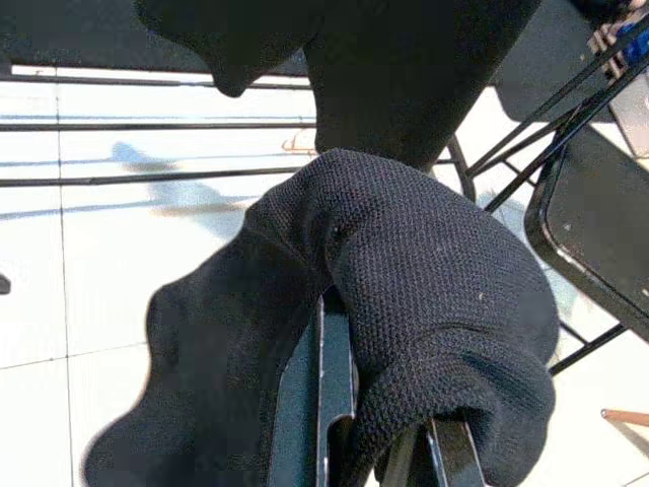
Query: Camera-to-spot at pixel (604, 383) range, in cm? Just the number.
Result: 106.6
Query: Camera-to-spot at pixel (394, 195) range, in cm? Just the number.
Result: 9.4
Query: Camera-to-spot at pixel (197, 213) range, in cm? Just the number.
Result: 88.5
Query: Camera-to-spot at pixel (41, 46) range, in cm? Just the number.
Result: 88.5
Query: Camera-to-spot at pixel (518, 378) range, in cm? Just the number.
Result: 7.5
